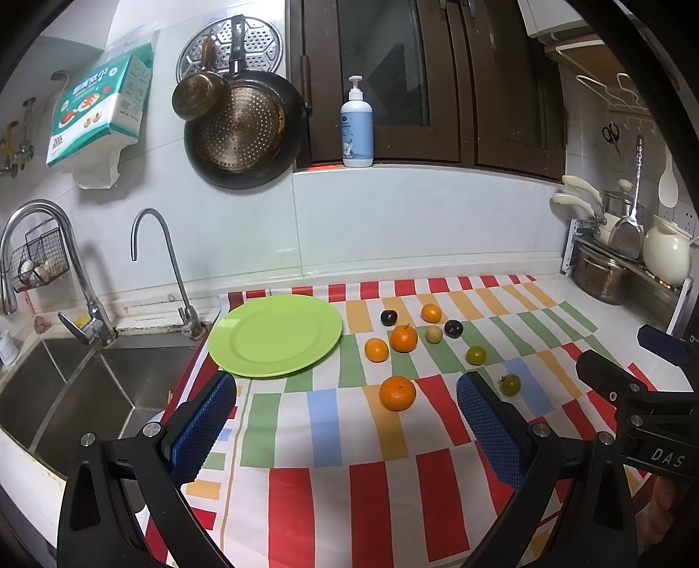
Q1. How much farther off is the soap bottle at (357, 127) than the pan at (245, 131)? Tell me briefly.
A1. My estimate is 6.2 cm.

Q2. For this image, is the empty green plate at (275, 334) less than 30 cm away from the camera? Answer yes or no.
A2. no

Q3. quick check: the point at (225, 323) or the striped cloth at (323, 420) closer to cam? Tell me briefly.
A3. The striped cloth at (323, 420) is nearer the lens.

